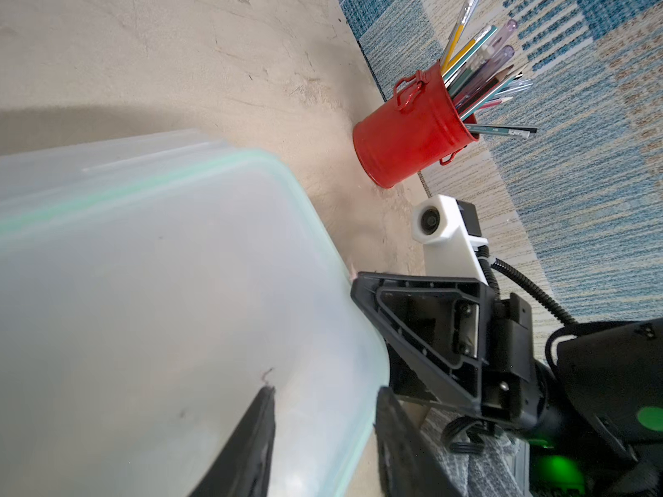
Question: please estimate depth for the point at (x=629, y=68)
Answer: 335 mm

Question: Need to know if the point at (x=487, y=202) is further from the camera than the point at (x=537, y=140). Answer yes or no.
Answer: yes

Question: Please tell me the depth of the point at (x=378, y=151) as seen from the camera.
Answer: 327 mm

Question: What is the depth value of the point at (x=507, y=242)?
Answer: 477 mm

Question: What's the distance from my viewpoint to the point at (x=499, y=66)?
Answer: 242 mm

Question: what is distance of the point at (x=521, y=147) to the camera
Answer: 422 mm

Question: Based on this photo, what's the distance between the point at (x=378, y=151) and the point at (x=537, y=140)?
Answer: 262 mm

